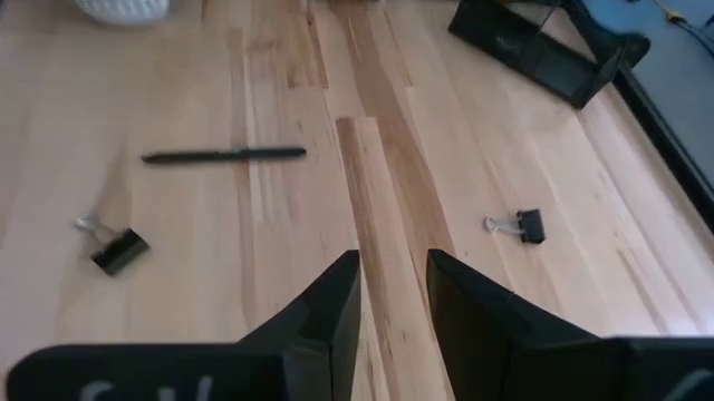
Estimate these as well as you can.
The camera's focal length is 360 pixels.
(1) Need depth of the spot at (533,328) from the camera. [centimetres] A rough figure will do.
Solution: 6 centimetres, roughly.
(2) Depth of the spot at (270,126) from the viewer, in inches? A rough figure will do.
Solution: Looks like 14 inches.
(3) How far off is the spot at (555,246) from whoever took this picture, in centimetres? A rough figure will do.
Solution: Somewhere near 35 centimetres.
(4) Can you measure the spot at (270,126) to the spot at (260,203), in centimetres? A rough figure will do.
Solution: Estimated: 8 centimetres.
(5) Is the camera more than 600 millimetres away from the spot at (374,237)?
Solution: no
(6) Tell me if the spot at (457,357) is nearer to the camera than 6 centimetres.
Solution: no
